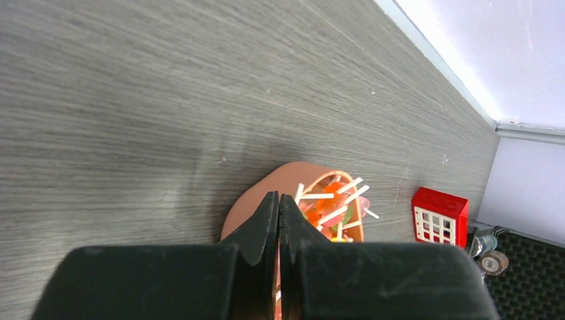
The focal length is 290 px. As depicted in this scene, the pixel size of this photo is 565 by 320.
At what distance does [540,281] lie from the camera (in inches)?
26.01

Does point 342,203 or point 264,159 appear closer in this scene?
point 342,203

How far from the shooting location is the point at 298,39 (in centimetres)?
19.9

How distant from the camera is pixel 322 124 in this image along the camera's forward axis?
0.24 metres

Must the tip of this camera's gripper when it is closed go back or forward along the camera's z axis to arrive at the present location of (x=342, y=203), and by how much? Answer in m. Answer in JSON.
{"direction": "forward", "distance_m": 0.031}

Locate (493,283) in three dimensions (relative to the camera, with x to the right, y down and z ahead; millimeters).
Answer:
(513, 295, 691)

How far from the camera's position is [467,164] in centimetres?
58.3

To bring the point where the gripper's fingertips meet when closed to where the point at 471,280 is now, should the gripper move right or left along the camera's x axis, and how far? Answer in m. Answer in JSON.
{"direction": "right", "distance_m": 0.023}

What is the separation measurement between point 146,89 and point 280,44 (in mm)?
93

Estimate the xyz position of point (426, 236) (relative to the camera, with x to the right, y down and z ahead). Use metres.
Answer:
(0.220, 0.113, 0.435)

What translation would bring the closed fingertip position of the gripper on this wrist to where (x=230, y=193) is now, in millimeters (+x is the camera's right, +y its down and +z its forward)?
(-31, 2, 39)

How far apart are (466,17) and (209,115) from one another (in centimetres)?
30.0

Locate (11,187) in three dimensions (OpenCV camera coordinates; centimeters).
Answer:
(-10.8, 1.0, 11.3)

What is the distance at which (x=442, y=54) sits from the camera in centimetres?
37.6

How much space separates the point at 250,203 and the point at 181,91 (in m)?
0.08

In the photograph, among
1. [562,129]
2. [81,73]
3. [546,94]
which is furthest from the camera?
[562,129]

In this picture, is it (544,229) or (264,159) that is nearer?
(264,159)

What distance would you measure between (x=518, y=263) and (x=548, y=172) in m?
0.24

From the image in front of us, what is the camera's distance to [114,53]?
127 mm

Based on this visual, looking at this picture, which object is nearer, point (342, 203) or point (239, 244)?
point (239, 244)

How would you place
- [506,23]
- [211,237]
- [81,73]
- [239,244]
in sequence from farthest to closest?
[506,23], [211,237], [81,73], [239,244]

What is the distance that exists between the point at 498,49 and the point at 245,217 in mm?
384

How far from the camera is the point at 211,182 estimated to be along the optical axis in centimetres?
17.6

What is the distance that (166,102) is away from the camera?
147 millimetres

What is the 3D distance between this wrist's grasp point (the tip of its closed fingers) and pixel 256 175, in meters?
0.05

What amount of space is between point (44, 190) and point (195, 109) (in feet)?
0.25

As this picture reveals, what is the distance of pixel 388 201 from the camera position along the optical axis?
35.9 cm
